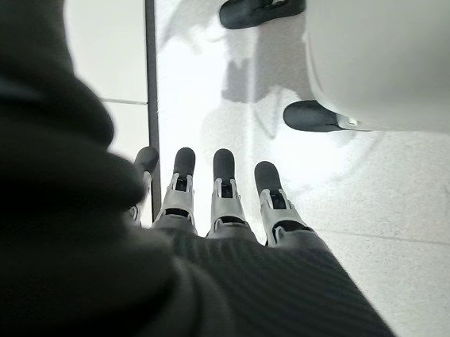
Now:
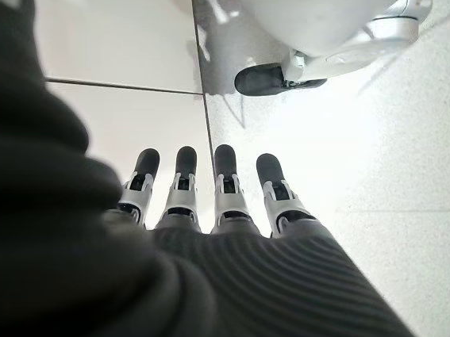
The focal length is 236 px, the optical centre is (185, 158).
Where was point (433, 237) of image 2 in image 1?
[361, 239]
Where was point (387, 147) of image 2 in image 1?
[312, 156]
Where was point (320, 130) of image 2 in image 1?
[256, 140]
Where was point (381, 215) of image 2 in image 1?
[312, 217]
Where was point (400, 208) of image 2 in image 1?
[328, 212]
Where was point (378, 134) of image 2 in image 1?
[304, 144]
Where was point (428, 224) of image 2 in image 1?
[354, 227]
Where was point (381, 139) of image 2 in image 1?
[307, 149]
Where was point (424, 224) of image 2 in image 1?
[350, 226]
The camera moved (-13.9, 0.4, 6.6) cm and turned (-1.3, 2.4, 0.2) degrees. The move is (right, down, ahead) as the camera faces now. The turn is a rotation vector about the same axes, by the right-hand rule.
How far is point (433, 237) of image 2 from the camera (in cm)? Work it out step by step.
Same point in image 1: (361, 239)
Lens distortion: too large to triangulate
Depth ~ 46.2 cm
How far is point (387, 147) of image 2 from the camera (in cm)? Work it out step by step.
Same point in image 1: (312, 156)
Lens distortion: small
With the camera's turn undone = (312, 156) rotated by (1.3, -2.4, -0.2) degrees = (300, 150)
Disparity in x = 300 - 387 = -87 px
Pixels from centre = 300 - 185 = 115 px
Depth = (focal length * move right - pixels from centre * move ahead) / disparity = (236 * (-13.9) - 115 * 6.6) / (-87) = (-3280.4 - 759) / (-87) = -4039.4 / (-87) = 46.4 cm
